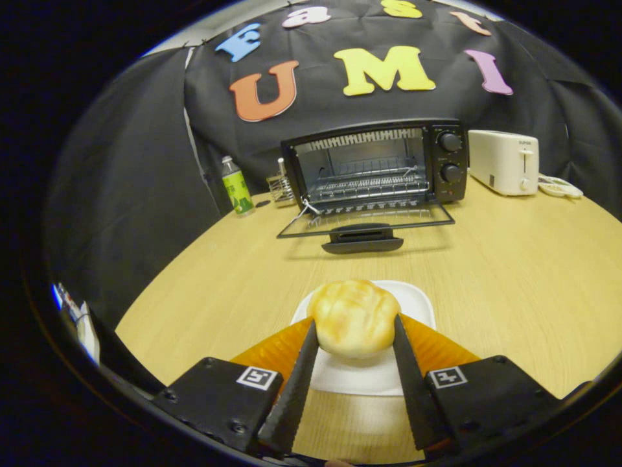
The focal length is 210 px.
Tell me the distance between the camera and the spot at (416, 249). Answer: It's 26.1 centimeters away.
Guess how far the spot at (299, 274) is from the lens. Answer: Approximately 28.9 centimeters.
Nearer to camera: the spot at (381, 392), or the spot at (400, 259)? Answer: The spot at (381, 392) is nearer the lens.
